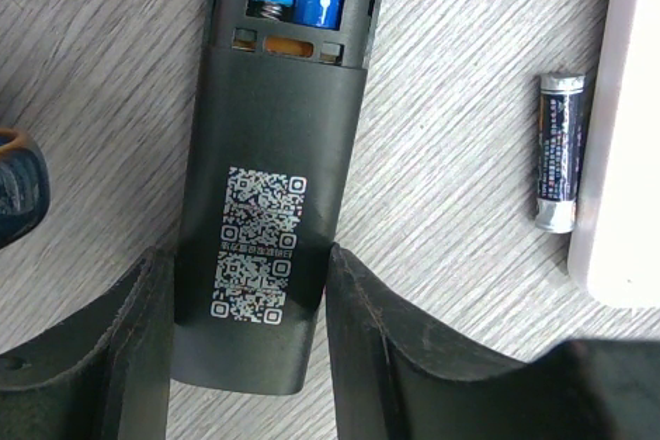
The dark battery at (563, 92) would end up on which side, left or right, if the picture were turned through 180°? left
Would it be wrong to say the dark battery at (563, 92) is in the left half of the picture? yes
